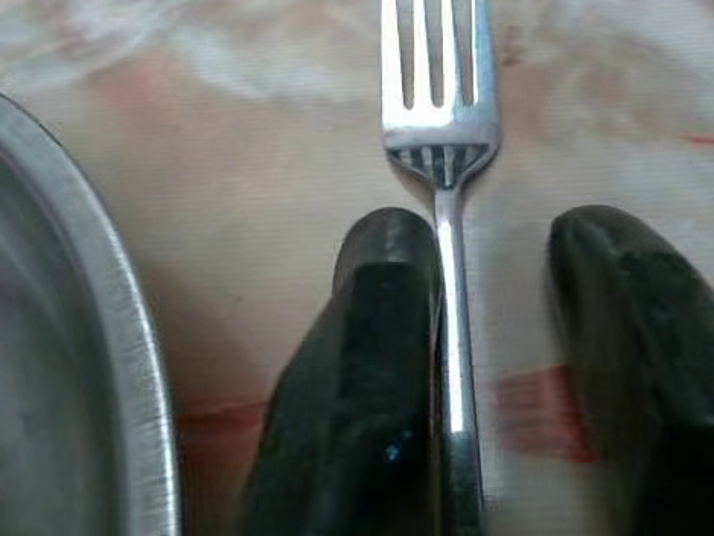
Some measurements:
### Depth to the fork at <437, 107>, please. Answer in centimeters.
12.2

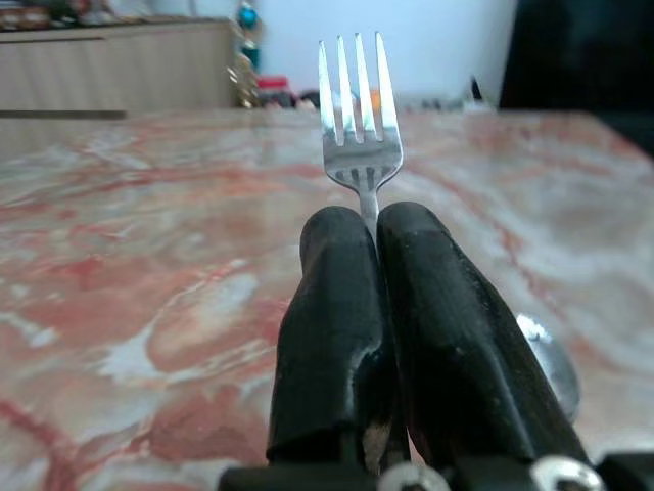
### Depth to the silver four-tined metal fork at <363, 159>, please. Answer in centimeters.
11.8

